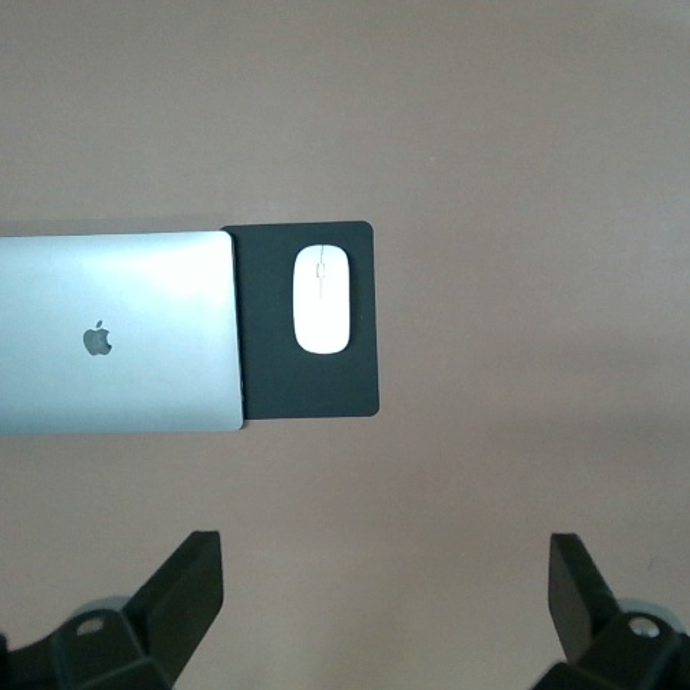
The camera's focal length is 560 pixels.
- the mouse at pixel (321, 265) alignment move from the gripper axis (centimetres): left 9.2, up 11.4
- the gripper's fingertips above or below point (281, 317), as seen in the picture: below
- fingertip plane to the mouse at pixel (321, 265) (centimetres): 42.2
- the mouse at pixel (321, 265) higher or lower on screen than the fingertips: higher
